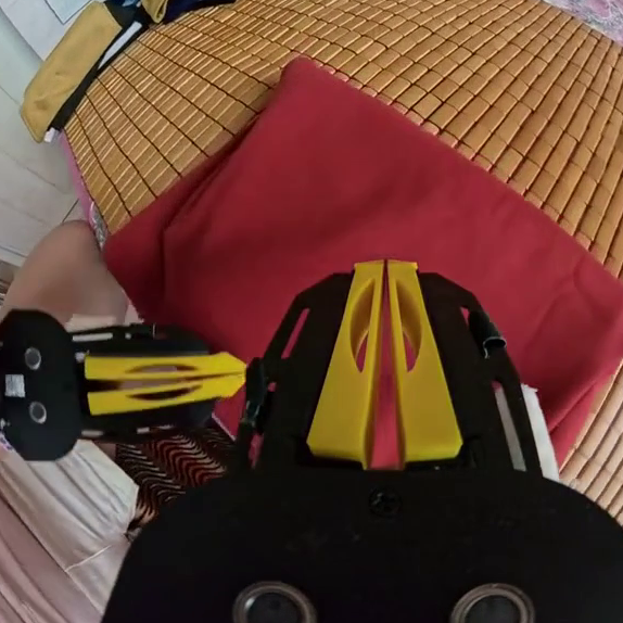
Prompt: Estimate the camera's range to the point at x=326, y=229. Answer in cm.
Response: 27.8 cm.

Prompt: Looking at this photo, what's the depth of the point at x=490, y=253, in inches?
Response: 9.1 in.

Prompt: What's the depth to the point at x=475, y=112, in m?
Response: 0.292 m.

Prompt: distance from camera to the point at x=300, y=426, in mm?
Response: 69 mm.

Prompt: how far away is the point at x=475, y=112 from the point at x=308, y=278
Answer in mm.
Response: 303 mm.

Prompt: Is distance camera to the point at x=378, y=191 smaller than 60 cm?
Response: Yes.

